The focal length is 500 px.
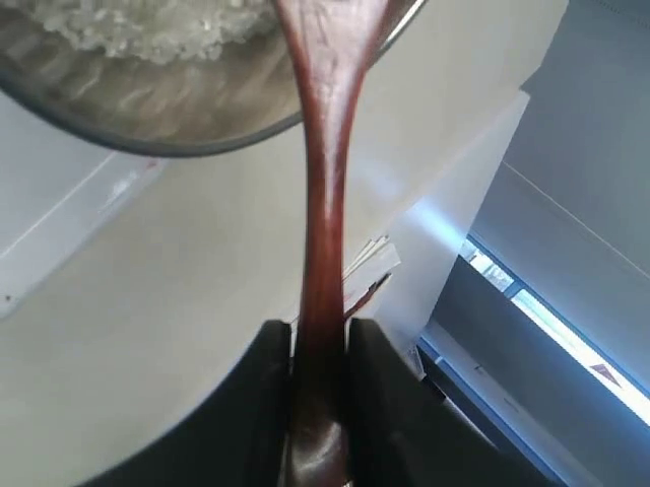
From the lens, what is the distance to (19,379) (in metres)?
0.24

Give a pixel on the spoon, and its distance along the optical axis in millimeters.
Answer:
(323,203), 98 millimeters

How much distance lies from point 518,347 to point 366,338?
2.64 metres

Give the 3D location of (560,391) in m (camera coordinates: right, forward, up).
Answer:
(1.156, 2.474, -0.825)

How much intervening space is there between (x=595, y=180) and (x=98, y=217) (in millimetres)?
1119

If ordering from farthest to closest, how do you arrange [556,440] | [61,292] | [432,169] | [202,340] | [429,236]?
[556,440] > [429,236] > [432,169] > [202,340] > [61,292]

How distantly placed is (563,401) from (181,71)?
2.84m

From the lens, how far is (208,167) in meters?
0.24

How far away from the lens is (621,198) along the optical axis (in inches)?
42.66

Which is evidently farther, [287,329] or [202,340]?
[202,340]

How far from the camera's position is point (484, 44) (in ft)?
1.27

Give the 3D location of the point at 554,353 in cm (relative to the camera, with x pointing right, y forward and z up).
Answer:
(104.6, 229.6, -59.6)

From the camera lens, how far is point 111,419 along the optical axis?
0.36 metres

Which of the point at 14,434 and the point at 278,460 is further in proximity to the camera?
the point at 14,434

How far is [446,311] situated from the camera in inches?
111.09

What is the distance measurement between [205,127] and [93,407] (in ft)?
0.90

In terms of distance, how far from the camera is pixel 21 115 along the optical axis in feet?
0.49

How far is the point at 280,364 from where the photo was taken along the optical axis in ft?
0.30
